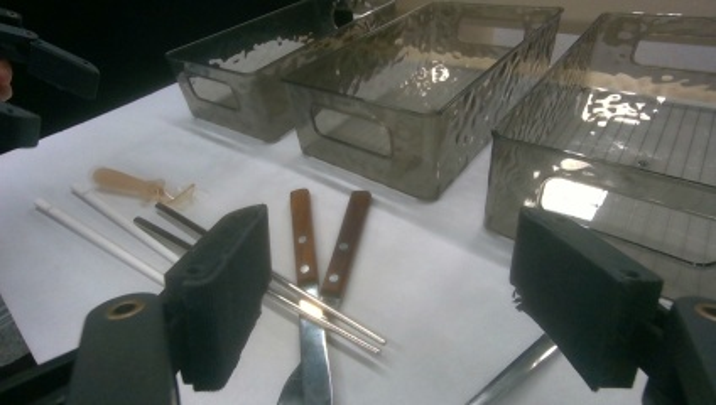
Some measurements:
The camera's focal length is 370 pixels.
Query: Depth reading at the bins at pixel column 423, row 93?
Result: roughly 16.8 inches
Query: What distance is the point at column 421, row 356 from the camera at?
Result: roughly 7.7 inches
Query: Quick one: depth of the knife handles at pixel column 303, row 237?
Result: roughly 10.2 inches
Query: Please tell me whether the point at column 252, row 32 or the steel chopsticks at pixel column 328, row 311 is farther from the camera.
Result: the point at column 252, row 32
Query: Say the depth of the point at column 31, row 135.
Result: roughly 8.2 inches
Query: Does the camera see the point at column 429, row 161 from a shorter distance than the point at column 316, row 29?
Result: yes
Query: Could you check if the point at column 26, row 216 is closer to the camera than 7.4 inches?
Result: no
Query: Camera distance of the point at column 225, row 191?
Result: roughly 13.0 inches
